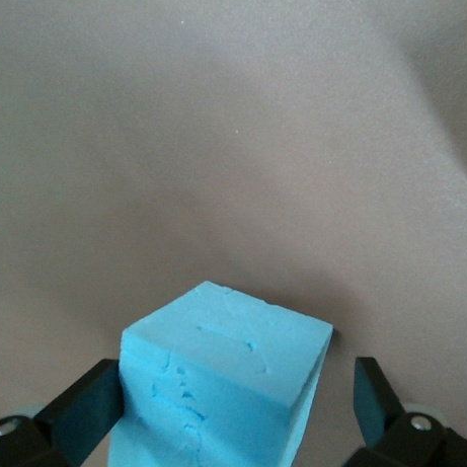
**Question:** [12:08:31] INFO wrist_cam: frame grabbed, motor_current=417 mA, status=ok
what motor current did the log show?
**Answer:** 417 mA

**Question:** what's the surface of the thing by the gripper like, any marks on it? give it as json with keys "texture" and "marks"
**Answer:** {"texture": "matte, foam-like", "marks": "small dents and crack-like creases"}

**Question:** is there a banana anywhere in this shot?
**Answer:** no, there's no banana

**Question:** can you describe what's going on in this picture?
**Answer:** a light blue block sits near the bottom of the view, between two black gripper fingers. the background is a plain greyish-beige surface with some soft shadows on it. nothing else is really around.

